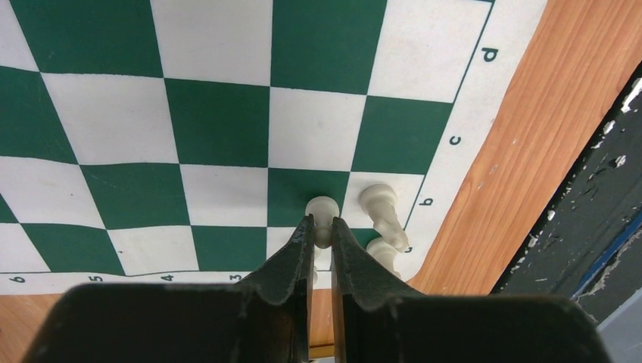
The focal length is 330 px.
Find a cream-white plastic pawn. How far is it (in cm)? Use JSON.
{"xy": [378, 198], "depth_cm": 15.3}
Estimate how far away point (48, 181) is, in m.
0.135
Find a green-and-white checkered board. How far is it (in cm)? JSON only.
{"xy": [199, 111], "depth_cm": 12.3}
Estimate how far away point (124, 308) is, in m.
0.033
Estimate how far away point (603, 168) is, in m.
0.172
